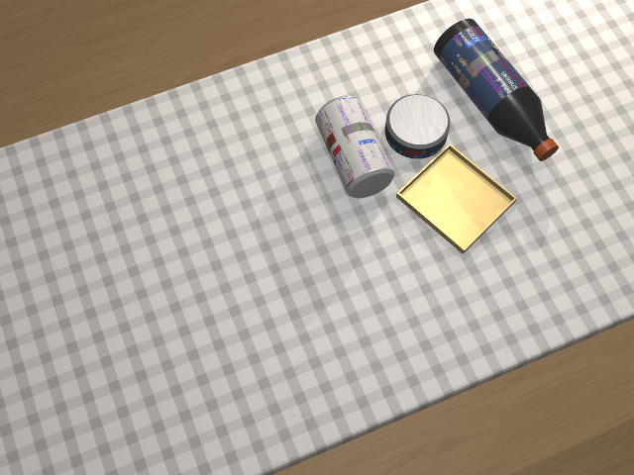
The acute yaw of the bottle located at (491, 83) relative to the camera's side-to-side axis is 59°.
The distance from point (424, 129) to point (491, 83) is 0.105 m.
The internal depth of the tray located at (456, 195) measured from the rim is 0.010 m.
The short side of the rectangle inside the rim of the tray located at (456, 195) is 0.100 m.
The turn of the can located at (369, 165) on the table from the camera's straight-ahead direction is 21°.
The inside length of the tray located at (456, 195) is 0.112 m.
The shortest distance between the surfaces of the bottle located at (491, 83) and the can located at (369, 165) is 0.134 m.
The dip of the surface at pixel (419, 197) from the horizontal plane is 0°.
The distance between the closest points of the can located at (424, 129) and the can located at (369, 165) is 0.020 m.
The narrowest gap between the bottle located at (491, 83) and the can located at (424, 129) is 0.039 m.
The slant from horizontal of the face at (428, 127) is 0°.
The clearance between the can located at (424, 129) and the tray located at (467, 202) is 0.005 m.
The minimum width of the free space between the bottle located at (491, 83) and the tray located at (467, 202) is 0.053 m.
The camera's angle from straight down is 24°.
